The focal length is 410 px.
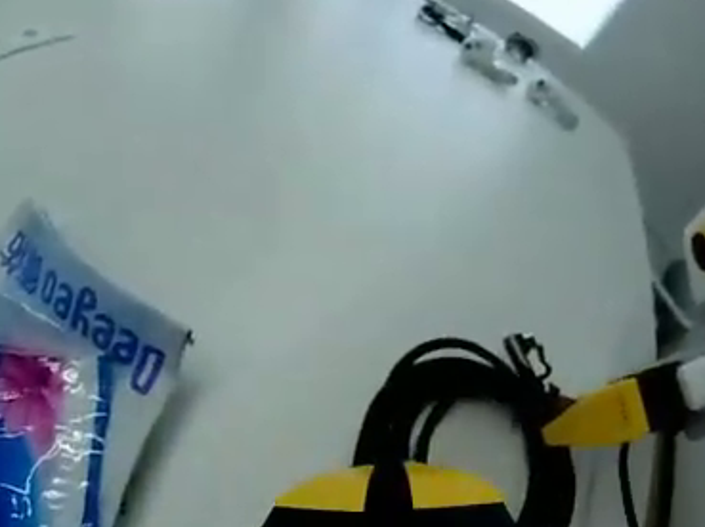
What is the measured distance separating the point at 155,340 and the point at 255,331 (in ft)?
0.165

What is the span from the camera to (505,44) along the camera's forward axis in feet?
3.810

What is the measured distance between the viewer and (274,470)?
12.4 centimetres

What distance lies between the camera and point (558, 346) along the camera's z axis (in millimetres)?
229

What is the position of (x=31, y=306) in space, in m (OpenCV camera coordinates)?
(-0.115, 0.012, 0.111)

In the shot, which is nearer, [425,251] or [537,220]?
[425,251]

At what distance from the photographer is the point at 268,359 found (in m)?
0.152

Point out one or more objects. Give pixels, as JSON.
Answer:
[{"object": "coiled black cable", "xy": [467, 390]}]

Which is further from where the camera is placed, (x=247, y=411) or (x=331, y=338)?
(x=331, y=338)

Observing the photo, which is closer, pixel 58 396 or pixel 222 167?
pixel 58 396

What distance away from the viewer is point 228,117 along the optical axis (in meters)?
0.247

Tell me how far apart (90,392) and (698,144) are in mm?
2349

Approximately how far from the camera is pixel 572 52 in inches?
64.11

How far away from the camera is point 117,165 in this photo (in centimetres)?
18.4

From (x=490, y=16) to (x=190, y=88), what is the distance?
2.087 metres

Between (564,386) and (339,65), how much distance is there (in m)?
0.353

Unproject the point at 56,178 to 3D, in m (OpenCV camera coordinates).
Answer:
(-0.150, -0.046, 0.162)

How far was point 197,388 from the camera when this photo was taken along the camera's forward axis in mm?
132
